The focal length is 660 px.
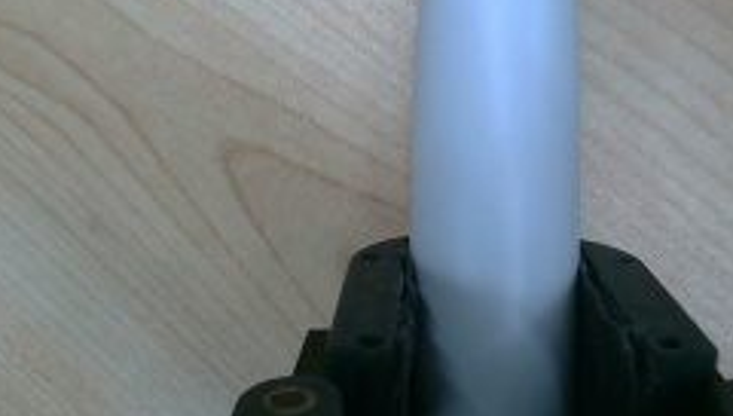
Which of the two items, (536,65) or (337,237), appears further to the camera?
(337,237)

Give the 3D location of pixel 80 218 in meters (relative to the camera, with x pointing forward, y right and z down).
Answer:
(0.122, -0.050, 0.002)

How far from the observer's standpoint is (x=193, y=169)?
120 millimetres

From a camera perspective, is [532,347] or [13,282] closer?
[532,347]

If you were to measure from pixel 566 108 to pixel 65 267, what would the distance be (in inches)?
3.56

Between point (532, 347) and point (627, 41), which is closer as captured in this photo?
point (532, 347)

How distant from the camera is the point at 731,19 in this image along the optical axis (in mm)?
108

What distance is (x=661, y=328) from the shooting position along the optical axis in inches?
2.82

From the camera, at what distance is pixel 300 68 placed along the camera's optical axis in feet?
0.386

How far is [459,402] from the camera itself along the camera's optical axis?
0.273 ft

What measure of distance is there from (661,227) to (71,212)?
0.103 metres

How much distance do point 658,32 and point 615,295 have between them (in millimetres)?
54

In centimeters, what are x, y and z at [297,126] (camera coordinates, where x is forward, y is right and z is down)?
(11.7, -1.1, -1.4)

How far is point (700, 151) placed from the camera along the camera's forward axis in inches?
4.24

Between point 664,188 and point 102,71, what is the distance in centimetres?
9.9

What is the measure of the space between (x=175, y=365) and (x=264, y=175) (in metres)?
0.037

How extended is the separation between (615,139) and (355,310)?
0.058 m

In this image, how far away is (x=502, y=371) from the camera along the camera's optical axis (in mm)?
82

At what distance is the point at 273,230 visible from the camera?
0.385 feet

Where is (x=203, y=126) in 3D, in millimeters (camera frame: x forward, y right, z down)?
(120, -28, -14)

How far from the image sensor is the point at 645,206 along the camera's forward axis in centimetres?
10.9
